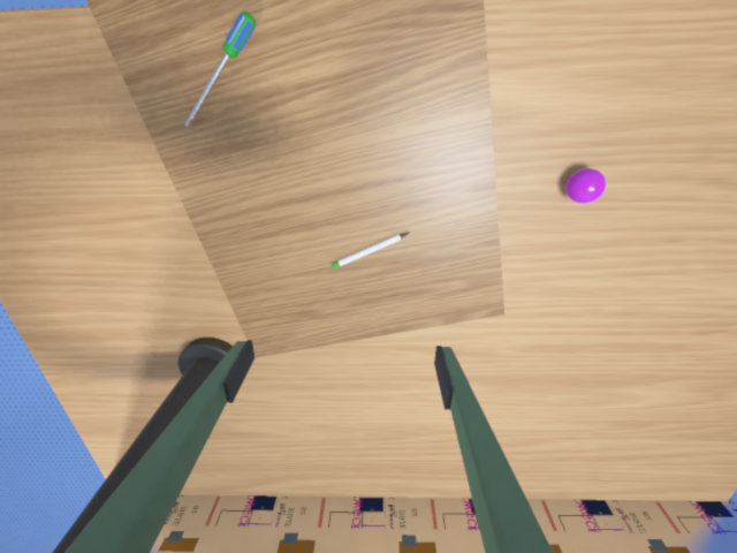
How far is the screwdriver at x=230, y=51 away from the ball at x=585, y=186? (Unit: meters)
0.377
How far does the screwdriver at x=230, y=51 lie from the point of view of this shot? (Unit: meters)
0.323
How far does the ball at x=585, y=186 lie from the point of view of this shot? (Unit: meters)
0.348
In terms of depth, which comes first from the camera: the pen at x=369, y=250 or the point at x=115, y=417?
pen at x=369, y=250
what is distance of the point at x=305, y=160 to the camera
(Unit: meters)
0.378
